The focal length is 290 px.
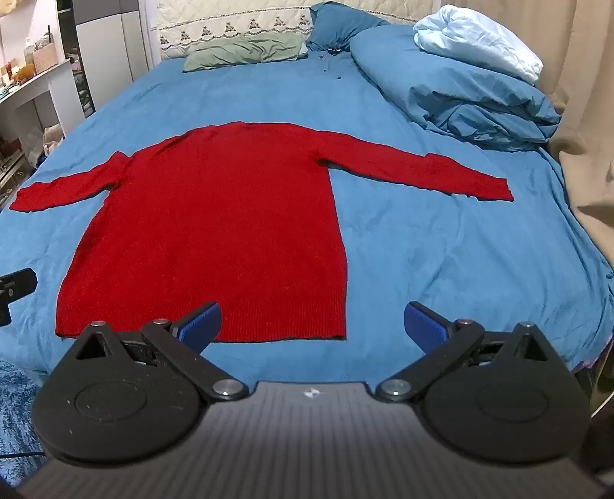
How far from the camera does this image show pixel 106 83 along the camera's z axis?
114.5 centimetres

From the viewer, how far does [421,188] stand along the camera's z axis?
0.484m

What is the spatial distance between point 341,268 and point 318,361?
0.124 m

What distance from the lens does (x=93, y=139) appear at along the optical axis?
667 mm

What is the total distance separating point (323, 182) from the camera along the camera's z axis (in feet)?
1.554

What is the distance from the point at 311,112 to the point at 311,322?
25.03 inches

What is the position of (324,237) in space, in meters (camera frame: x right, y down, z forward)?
(0.015, -0.011, 0.386)

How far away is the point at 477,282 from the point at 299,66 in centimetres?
120.0

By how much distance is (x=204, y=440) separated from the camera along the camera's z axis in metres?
0.040

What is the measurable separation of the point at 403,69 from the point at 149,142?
0.757 m

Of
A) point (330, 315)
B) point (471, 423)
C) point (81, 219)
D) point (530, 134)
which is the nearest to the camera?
point (471, 423)

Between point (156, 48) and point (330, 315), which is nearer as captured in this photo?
point (330, 315)

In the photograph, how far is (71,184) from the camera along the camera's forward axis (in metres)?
0.471

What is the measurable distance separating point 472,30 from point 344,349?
0.849 meters

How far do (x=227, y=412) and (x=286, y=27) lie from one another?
71.63 inches

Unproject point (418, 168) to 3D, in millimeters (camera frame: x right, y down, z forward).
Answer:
(207, -150, 519)

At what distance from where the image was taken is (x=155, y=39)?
1.315 metres

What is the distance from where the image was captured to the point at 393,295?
0.326 meters

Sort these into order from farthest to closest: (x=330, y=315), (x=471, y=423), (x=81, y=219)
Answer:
(x=81, y=219) → (x=330, y=315) → (x=471, y=423)

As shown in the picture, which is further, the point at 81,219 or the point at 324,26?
the point at 324,26

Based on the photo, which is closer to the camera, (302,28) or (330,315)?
(330,315)

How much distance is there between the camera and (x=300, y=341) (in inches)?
11.14

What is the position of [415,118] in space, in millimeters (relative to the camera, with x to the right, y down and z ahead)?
(270, -333, 666)
